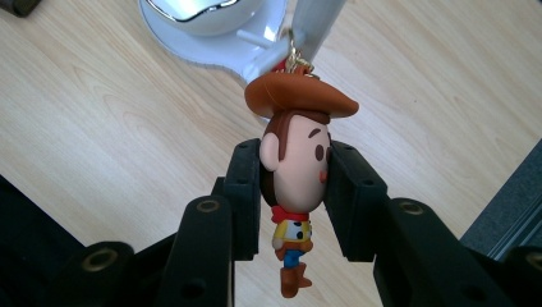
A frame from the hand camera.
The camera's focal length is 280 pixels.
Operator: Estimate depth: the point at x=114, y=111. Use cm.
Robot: 31.5 cm
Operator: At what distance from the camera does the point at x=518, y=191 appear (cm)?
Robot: 118.2 cm
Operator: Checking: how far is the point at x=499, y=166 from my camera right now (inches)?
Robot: 13.8 in
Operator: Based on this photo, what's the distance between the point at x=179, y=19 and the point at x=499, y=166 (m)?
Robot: 0.410 m
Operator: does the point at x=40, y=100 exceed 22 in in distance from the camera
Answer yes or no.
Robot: No
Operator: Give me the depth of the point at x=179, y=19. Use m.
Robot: 0.251 m
